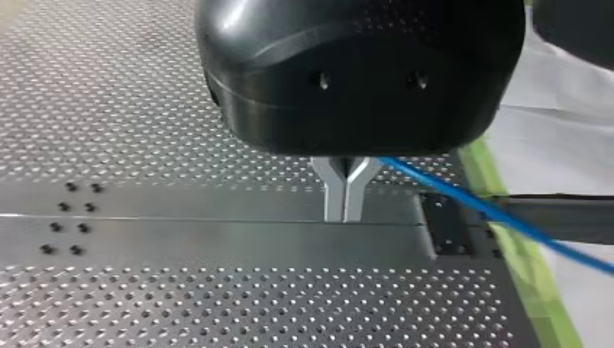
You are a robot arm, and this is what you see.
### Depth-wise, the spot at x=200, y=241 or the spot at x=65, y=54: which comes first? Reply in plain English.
The spot at x=200, y=241 is closest.

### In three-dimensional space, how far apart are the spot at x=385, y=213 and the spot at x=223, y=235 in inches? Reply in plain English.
Close to 8.3 inches.

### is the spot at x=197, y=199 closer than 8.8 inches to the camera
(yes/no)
no

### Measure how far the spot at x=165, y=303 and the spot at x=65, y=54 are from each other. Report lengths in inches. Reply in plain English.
Roughly 19.1 inches in a straight line.

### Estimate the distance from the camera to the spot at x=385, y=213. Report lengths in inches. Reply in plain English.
About 22.7 inches from the camera.

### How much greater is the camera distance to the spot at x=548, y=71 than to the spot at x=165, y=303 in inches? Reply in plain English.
That's about 15.7 inches.

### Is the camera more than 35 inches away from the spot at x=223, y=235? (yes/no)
no

